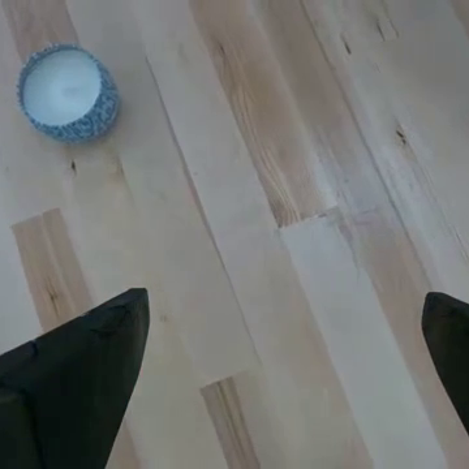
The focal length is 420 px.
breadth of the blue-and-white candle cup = 6 cm
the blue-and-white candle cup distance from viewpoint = 28 cm
